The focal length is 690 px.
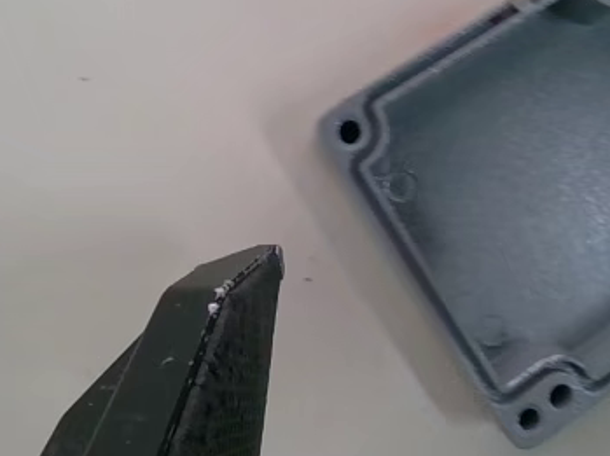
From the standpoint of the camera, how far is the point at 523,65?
0.133 metres

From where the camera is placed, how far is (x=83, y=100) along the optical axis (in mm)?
130

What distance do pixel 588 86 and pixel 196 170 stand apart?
8.0cm

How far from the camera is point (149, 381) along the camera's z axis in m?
0.065

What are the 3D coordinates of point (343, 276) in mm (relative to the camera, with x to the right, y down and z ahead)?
(8, 9, 132)

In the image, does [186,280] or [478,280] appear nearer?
[186,280]

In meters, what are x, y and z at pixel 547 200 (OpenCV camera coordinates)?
(0.049, -0.006, 0.135)

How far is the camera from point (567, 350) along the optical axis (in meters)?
0.133

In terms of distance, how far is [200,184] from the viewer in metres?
0.131

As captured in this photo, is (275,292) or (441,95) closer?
(275,292)

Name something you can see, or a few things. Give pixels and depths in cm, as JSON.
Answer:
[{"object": "shallow grey metal lid", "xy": [574, 173], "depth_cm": 13.5}]

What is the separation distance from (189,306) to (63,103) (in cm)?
7.0

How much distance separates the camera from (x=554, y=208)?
0.135 metres

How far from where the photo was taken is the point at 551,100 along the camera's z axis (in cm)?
13.4

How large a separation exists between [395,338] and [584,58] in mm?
69

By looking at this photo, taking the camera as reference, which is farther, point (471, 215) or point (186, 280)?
point (471, 215)

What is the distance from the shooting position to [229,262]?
0.304 feet

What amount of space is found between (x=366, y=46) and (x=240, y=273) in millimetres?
65
